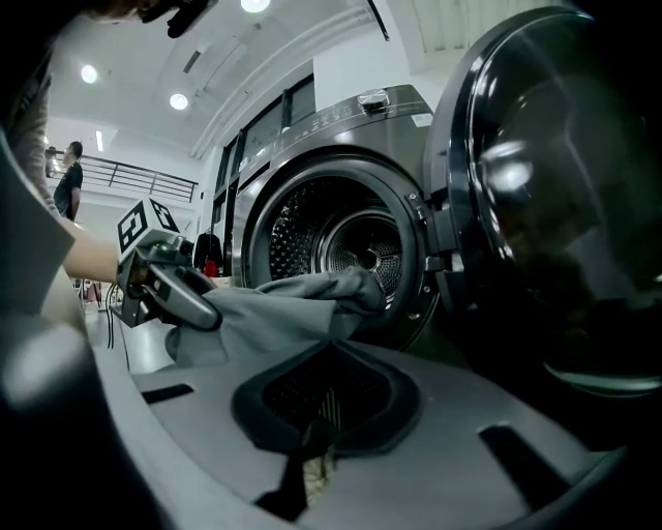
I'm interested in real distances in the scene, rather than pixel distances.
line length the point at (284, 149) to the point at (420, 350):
50 cm
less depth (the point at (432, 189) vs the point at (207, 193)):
the point at (432, 189)
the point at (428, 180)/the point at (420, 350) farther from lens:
the point at (420, 350)
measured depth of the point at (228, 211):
295 cm
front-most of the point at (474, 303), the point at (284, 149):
the point at (474, 303)
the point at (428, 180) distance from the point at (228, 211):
378 cm
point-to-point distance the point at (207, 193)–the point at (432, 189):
497 cm
